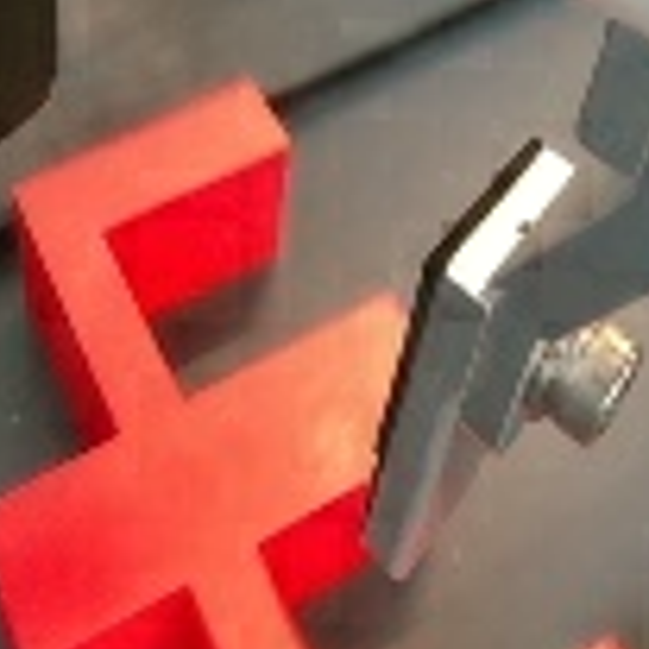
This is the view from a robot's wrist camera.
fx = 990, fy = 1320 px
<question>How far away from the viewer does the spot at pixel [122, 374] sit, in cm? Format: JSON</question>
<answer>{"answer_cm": 21.1}</answer>
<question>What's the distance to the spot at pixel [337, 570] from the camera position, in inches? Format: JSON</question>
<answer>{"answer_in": 8.8}</answer>
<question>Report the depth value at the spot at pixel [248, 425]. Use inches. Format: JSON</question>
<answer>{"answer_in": 8.2}</answer>
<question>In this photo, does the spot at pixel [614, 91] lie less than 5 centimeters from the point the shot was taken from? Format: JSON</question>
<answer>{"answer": false}</answer>
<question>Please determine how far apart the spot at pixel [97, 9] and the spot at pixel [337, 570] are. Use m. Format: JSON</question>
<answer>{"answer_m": 0.132}</answer>
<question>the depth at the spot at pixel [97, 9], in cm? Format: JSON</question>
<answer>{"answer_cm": 26.9}</answer>
